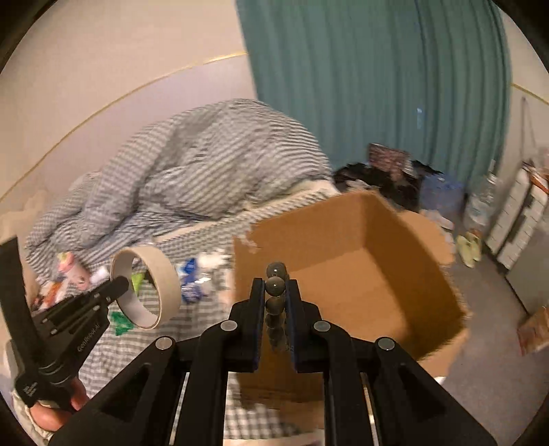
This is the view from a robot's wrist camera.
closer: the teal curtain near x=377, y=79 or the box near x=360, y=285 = the box
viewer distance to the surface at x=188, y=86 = 102.3 cm
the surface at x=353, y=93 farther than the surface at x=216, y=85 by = 26.0 cm
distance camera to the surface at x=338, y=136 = 157.6 cm
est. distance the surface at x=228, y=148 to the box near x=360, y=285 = 48.0 cm
